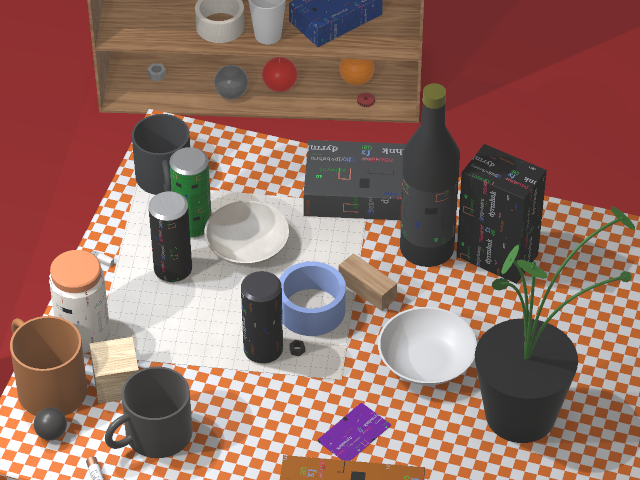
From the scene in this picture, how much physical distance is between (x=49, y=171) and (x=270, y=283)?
1.439 meters

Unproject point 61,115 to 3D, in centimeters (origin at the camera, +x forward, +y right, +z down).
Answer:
(438.7, -50.2, -24.2)

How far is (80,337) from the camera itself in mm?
2918

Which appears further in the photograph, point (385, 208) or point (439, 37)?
point (439, 37)

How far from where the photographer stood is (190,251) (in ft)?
10.144

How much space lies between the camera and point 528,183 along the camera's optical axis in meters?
3.000

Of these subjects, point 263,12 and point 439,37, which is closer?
point 263,12

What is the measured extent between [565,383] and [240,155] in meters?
0.680

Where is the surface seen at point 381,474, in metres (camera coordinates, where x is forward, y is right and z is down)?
(2.844, 0.077, 0.295)

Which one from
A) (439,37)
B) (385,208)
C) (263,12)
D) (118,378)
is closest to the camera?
(118,378)

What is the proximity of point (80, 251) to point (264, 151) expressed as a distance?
41.9 cm

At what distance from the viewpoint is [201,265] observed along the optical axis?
10.277ft

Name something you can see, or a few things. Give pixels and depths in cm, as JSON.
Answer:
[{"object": "mug", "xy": [48, 364], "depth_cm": 301.1}, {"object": "card", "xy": [354, 432], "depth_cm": 293.7}]

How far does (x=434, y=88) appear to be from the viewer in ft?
9.634

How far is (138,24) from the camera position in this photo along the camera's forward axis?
4.313m

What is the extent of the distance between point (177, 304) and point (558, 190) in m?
1.342

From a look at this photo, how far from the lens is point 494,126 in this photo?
4364 millimetres

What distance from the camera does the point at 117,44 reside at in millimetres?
4275
